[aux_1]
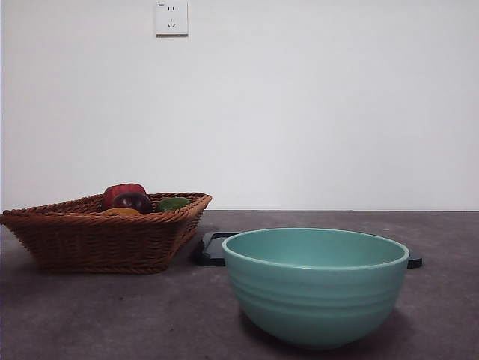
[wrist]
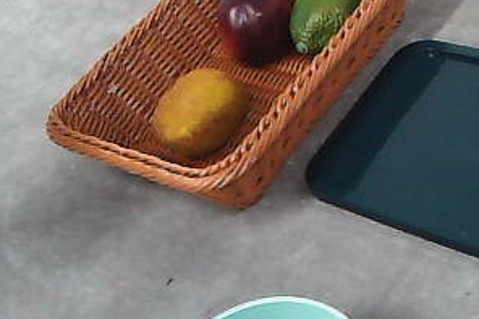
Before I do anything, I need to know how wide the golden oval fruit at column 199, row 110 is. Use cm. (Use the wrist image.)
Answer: 7.0 centimetres.
